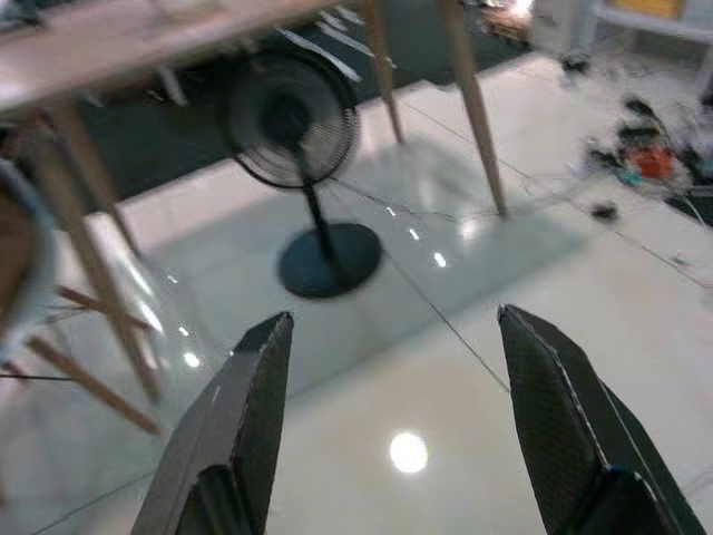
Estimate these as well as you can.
Operator: Which lies at a shorter distance from the camera: pixel x=290, y=123 or pixel x=70, y=237?
(A) pixel x=70, y=237
(B) pixel x=290, y=123
Robot: A
Operator: How far do you reckon pixel x=70, y=237 is from pixel x=576, y=454?
(A) 81.3 inches
(B) 37.4 inches
Robot: B
Operator: Please report the distance between the lens and pixel x=283, y=301.
(A) 166.0 inches
(B) 47.2 inches
(C) 88.5 inches
Robot: B
Operator: Estimate depth: pixel x=470, y=314.
(A) 41.9 inches
(B) 247.6 inches
(C) 75.7 inches
(D) 136.9 inches
Robot: A
Operator: Pixel x=182, y=464 is how far from the camera?
(A) 5.3 inches
(B) 2.6 inches
Robot: B
Operator: i need the depth for pixel x=576, y=454
(A) 2.8 inches
(B) 1.3 inches
(C) 0.6 inches
(D) 6.1 inches
Robot: A
Operator: What's the z-distance of pixel x=658, y=251 from the camera?
(A) 87.1 inches
(B) 43.8 inches
Robot: B
Operator: Distance between pixel x=290, y=123 and pixel x=283, y=301 please
(A) 18.0 inches
(B) 33.8 inches
Robot: A
